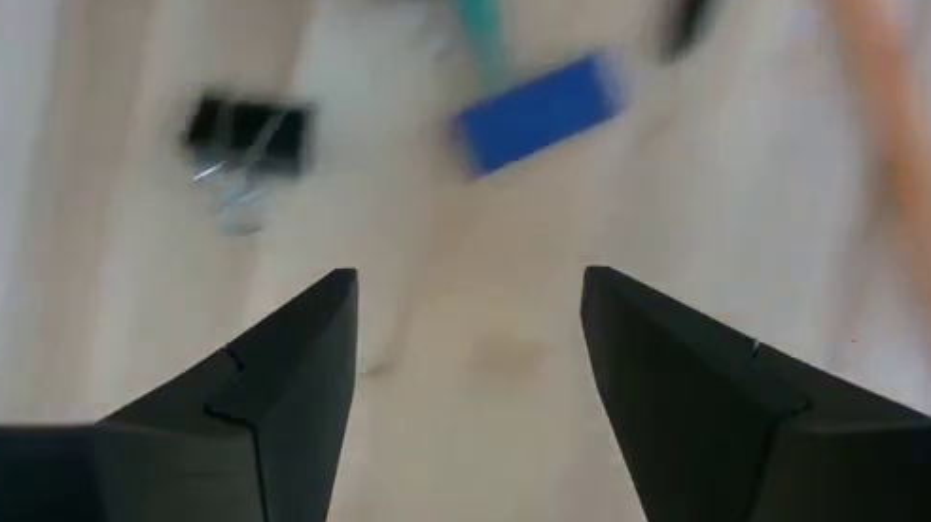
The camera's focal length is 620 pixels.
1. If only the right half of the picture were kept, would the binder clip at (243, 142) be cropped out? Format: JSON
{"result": "yes"}
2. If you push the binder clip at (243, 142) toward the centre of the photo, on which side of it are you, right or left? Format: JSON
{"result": "left"}
